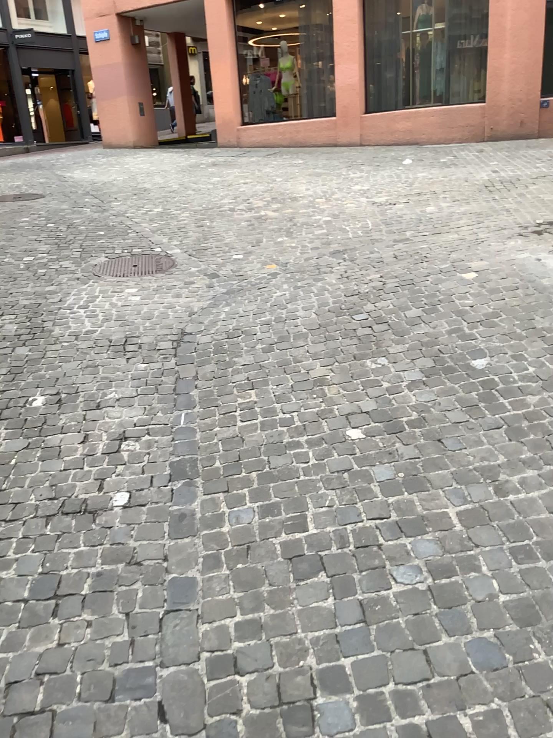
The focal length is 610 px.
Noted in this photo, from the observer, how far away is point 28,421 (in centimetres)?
303

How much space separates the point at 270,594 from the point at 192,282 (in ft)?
10.6

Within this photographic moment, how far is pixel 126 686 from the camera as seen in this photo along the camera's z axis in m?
1.69

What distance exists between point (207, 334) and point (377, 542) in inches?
82.3

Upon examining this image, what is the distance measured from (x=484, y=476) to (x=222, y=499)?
101 cm

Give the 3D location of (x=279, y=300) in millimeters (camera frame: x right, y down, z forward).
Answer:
(29, -424, 4254)

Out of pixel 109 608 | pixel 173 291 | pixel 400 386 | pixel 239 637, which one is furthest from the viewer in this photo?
pixel 173 291

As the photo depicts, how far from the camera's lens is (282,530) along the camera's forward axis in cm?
220

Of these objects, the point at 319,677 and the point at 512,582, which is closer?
the point at 319,677

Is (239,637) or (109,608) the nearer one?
(239,637)

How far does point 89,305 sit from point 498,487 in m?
3.23

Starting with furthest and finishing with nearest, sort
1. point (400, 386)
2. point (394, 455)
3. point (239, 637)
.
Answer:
point (400, 386), point (394, 455), point (239, 637)

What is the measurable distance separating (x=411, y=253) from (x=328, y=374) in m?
1.92

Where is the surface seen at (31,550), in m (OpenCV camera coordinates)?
(-0.87, 0.68, 2.19)

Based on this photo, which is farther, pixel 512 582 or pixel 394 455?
pixel 394 455

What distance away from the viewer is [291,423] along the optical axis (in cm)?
284

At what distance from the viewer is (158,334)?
3932mm

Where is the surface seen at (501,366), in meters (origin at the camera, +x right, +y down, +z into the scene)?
(1.11, 0.03, 3.01)

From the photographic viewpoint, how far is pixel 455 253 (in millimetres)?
4539

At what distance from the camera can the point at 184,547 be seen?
85.6 inches

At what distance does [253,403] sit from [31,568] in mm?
1290

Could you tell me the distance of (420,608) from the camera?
5.98 ft

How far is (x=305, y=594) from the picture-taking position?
192 centimetres
